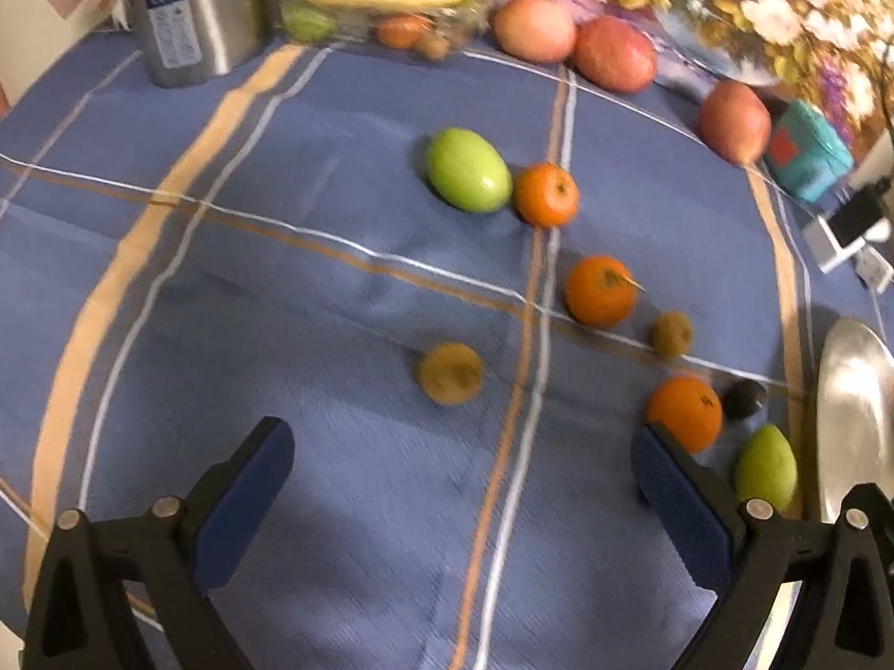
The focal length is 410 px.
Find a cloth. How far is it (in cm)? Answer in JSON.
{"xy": [174, 267], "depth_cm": 17.8}
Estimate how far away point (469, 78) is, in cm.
28.3
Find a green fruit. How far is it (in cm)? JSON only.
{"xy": [468, 171], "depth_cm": 20.1}
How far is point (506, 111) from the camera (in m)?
0.270
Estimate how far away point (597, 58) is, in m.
0.292
